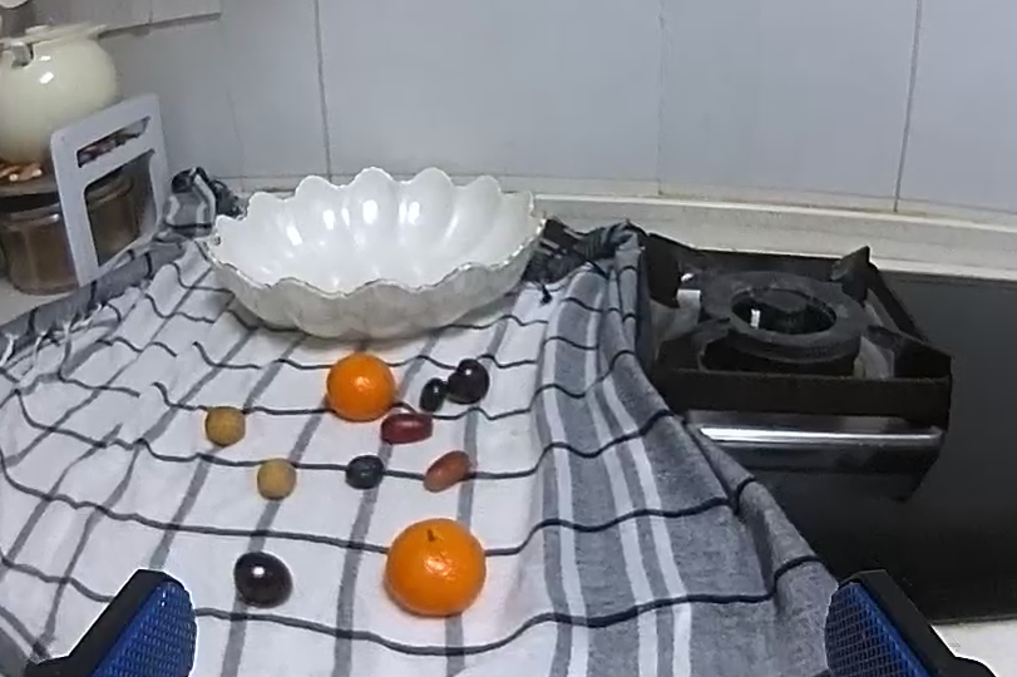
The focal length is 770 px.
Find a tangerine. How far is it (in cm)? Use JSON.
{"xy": [433, 577], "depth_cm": 33.5}
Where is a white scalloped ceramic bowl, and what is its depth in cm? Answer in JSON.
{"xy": [370, 260], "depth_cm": 71.2}
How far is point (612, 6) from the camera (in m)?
0.671
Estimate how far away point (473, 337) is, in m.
0.588
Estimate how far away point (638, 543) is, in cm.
37.1
